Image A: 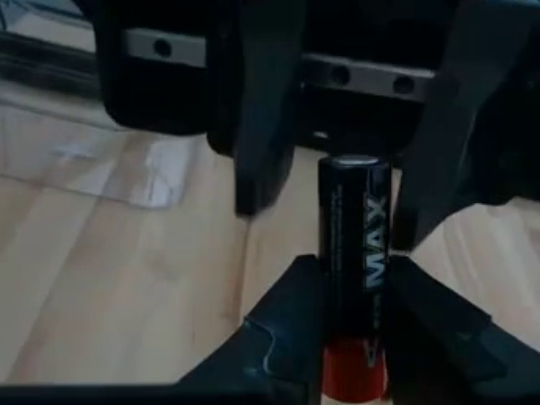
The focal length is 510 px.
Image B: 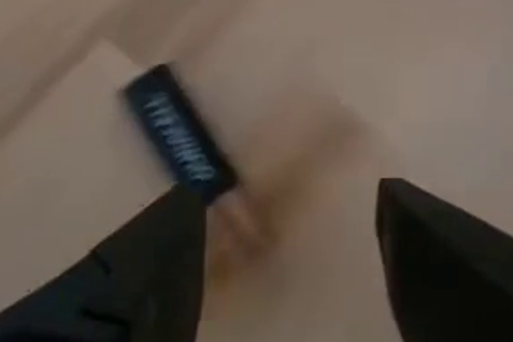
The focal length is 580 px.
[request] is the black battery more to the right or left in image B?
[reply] left
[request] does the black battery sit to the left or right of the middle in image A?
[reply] right
